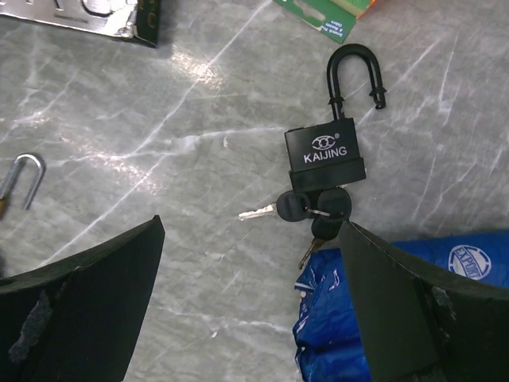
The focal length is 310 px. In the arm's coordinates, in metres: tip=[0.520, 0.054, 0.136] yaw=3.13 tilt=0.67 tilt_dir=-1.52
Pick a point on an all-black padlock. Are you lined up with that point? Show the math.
All-black padlock: pixel (326, 159)
Going straight down, the gripper lands at: (262, 182)
Error right in the image: about 0.049 m
Error up in the image: about 0.023 m
Image right, in the arm's axes = (cos(yaw), sin(yaw)) = (cos(3.13), sin(3.13)) = (-1.000, 0.012)
Image up, in the arm's axes = (-sin(yaw), cos(yaw)) = (-0.012, -1.000)
Move = error right * image right + error up * image up = 0.049 * (-1.000, 0.012) + 0.023 * (-0.012, -1.000) = (-0.049, -0.022) m
Goal = tip + move = (0.520, 0.054) + (-0.049, -0.022) = (0.471, 0.032) m
Length of the move = sqrt((-0.049)^2 + (-0.022)^2) = 0.054 m
Lined up (within 0.02 m)? 0.054 >= 0.02, so no
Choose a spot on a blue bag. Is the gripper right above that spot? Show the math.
Blue bag: pixel (329, 356)
Going straight down, the gripper lands at: (262, 182)
Error right in the image: about 0.059 m
Error up in the image: about -0.145 m
Image right, in the arm's axes = (cos(yaw), sin(yaw)) = (cos(3.13), sin(3.13)) = (-1.000, 0.012)
Image up, in the arm's axes = (-sin(yaw), cos(yaw)) = (-0.012, -1.000)
Move = error right * image right + error up * image up = 0.059 * (-1.000, 0.012) + (-0.145) * (-0.012, -1.000) = (-0.057, 0.146) m
Goal = tip + move = (0.520, 0.054) + (-0.057, 0.146) = (0.463, 0.200) m
Length of the move = sqrt((-0.057)^2 + 0.146^2) = 0.157 m
Lined up (within 0.02 m)? 0.157 >= 0.02, so no
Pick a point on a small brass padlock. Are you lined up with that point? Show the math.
Small brass padlock: pixel (13, 170)
Going straight down, the gripper lands at: (262, 182)
Error right in the image: about -0.224 m
Error up in the image: about 0.008 m
Image right, in the arm's axes = (cos(yaw), sin(yaw)) = (cos(3.13), sin(3.13)) = (-1.000, 0.012)
Image up, in the arm's axes = (-sin(yaw), cos(yaw)) = (-0.012, -1.000)
Move = error right * image right + error up * image up = -0.224 * (-1.000, 0.012) + 0.008 * (-0.012, -1.000) = (0.224, -0.011) m
Goal = tip + move = (0.520, 0.054) + (0.224, -0.011) = (0.744, 0.043) m
Length of the move = sqrt(0.224^2 + (-0.011)^2) = 0.224 m
Lined up (within 0.02 m)? 0.224 >= 0.02, so no
